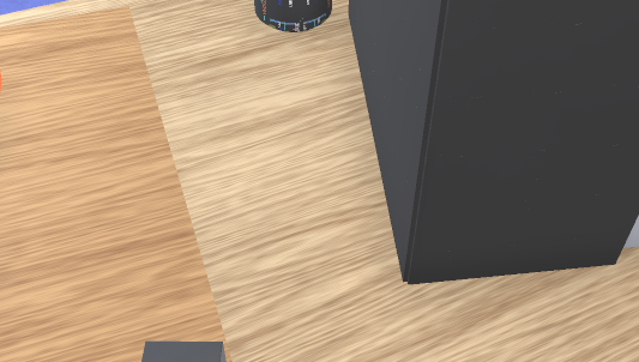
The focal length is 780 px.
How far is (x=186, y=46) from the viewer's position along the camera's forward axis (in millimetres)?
783

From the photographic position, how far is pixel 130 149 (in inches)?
27.06

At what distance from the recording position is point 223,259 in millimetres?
612

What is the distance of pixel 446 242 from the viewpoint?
559 millimetres

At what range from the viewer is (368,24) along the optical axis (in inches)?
26.52

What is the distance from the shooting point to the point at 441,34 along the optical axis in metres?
0.418

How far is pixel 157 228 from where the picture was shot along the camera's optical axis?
630 millimetres

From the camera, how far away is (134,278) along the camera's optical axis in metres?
0.599

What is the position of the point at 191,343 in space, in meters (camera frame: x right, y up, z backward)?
(-0.081, -0.103, -0.508)

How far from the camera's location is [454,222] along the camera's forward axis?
1.778 ft
